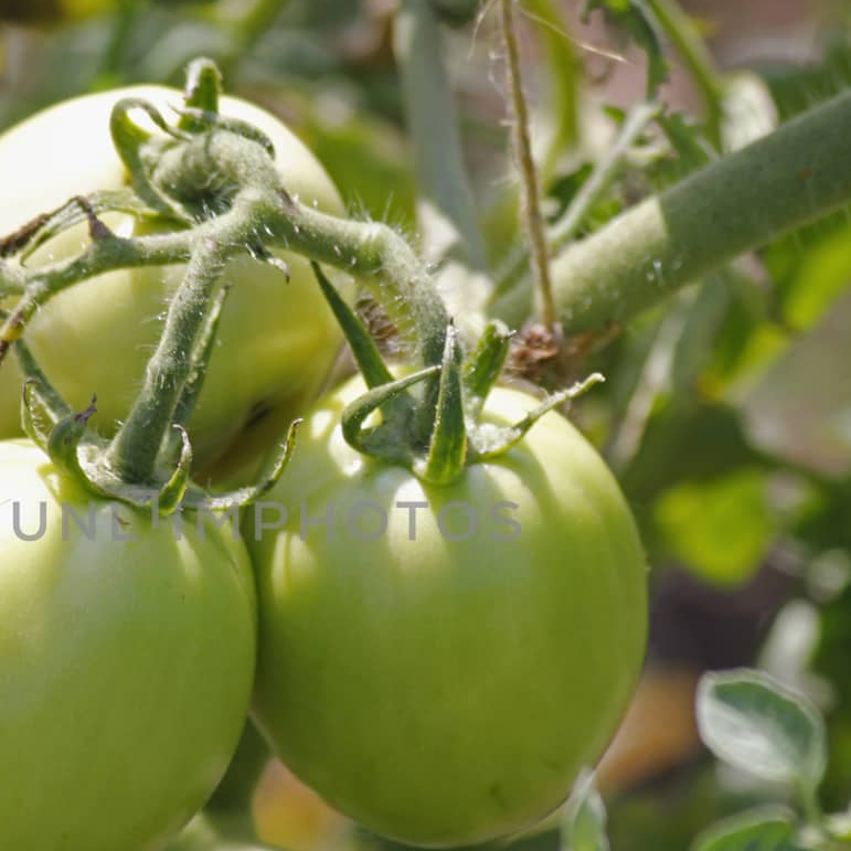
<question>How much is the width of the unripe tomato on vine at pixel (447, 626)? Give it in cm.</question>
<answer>~5.1 cm</answer>
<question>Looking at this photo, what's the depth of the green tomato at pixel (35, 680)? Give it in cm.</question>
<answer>~34.4 cm</answer>
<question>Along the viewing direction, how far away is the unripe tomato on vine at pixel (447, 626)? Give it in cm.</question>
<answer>~35.5 cm</answer>
